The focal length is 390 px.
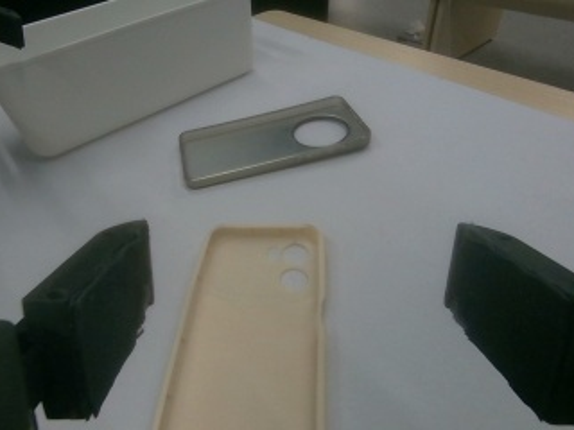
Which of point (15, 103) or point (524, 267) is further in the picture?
point (15, 103)

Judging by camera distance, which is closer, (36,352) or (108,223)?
(36,352)

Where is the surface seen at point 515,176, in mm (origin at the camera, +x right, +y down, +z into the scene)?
(175, -30, 309)

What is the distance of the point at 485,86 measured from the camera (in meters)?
0.45

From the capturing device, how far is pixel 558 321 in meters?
0.07

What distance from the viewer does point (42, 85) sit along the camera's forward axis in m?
0.32

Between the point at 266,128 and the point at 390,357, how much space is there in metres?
0.24

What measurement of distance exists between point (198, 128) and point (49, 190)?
0.486 feet

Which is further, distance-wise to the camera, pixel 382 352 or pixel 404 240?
pixel 404 240

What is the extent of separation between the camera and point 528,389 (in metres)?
0.08

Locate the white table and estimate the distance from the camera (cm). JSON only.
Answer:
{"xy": [465, 180], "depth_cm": 30.9}

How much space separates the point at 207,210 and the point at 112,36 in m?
0.19

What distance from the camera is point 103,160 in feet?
1.17

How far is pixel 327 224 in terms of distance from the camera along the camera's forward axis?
284 millimetres

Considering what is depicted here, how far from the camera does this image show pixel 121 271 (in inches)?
2.95

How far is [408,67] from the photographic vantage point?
17.84 inches

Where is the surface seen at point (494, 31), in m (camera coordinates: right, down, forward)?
(1.064, -0.949, 2.066)

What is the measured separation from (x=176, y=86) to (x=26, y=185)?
17.7 cm
